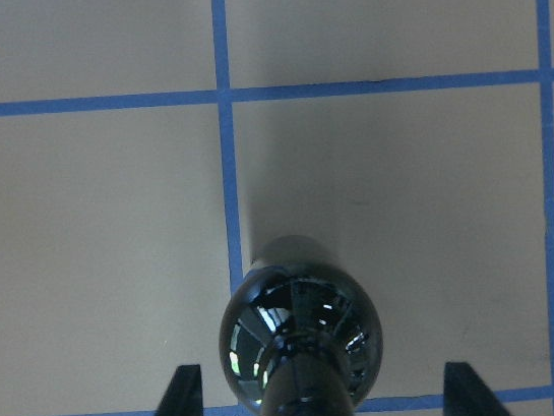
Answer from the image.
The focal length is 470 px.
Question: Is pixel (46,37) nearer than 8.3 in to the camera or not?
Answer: no

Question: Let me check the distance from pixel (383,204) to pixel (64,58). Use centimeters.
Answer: around 26.0 cm

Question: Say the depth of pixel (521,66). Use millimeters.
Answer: around 347 mm

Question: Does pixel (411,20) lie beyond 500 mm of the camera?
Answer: no

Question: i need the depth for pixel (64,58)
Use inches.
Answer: around 13.7 in

